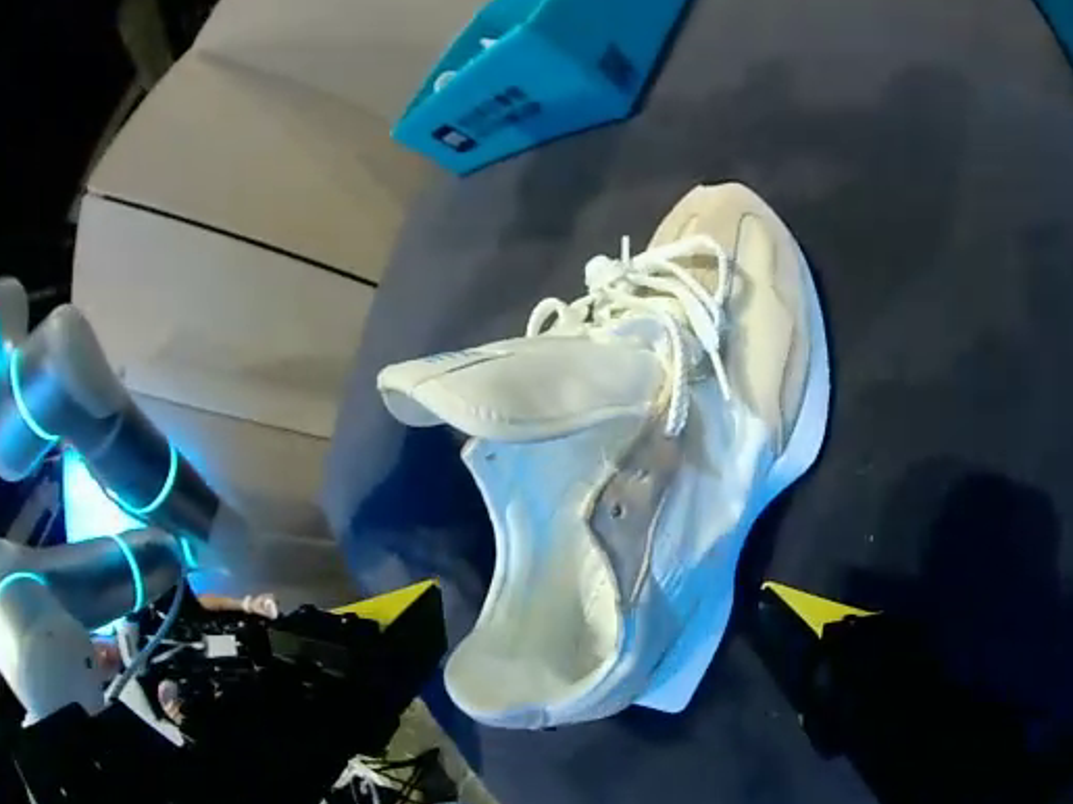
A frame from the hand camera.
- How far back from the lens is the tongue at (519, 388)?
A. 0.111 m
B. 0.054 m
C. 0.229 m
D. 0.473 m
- A.
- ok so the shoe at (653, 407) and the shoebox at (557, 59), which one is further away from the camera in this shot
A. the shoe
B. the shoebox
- B.
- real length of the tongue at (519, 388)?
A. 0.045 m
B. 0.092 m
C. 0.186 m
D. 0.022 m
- B.
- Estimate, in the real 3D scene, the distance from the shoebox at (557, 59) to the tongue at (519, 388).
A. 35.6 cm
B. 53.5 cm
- A.
